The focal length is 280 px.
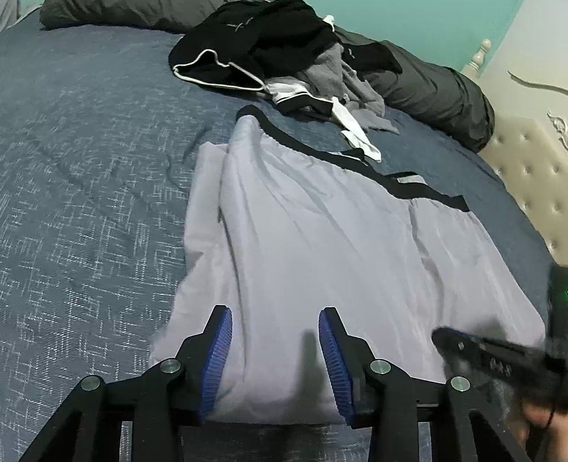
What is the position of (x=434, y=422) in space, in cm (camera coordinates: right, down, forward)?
(4.7, 5.7, 6.2)

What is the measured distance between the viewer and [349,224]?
9.64 inches

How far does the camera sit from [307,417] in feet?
0.43

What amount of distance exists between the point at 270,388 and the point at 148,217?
0.16m

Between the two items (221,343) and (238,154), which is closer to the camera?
(221,343)

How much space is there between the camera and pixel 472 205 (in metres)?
0.60

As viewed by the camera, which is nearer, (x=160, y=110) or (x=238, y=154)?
(x=238, y=154)

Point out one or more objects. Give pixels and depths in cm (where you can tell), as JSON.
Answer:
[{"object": "blue bedspread", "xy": [26, 180]}, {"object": "cream padded headboard", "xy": [565, 167]}, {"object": "black waistband", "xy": [408, 189], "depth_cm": 40.2}]

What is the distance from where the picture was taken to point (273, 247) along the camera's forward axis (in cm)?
18.1

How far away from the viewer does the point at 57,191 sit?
18.5 centimetres

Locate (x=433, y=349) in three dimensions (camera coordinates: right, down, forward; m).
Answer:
(0.137, 0.104, 0.214)

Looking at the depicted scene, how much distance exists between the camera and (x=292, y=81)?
1.581 ft

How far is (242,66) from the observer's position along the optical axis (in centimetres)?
41.2

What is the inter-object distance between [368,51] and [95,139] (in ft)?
2.74

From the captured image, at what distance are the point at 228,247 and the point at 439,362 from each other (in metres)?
0.21

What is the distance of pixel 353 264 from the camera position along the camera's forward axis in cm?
20.2

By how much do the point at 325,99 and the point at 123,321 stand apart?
527 millimetres

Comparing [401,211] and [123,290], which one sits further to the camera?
[401,211]
